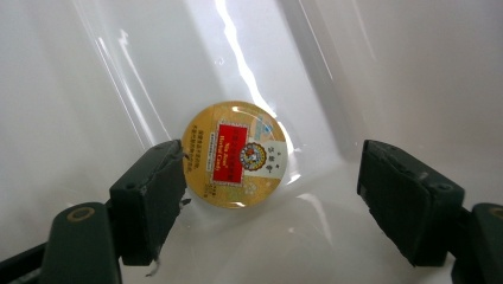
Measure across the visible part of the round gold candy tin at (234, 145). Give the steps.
True span: about 6.8 cm
Edges: (231, 101), (239, 208)
Span in the image = sqrt((239 - 231)^2 + (208 - 101)^2) = 107 px
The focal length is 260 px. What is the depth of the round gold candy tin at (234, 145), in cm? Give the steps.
Distance = focal length * true span / span in the image = 260 * 6.8 / 107 = 16.5 cm
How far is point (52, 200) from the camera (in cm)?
17.5
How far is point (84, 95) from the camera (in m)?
0.177
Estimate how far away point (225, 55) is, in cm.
18.9
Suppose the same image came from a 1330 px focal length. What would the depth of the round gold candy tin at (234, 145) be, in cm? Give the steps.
Distance = focal length * true span / span in the image = 1330 * 6.8 / 107 = 84.5 cm
